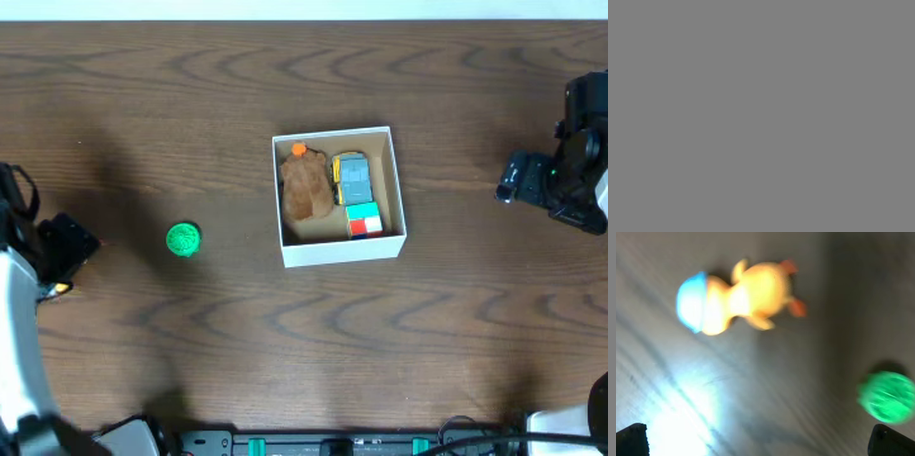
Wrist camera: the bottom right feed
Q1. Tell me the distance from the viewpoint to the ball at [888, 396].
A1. around 9.2 in

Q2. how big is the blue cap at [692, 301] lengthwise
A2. around 1.9 in

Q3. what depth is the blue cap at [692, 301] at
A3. around 8.1 in

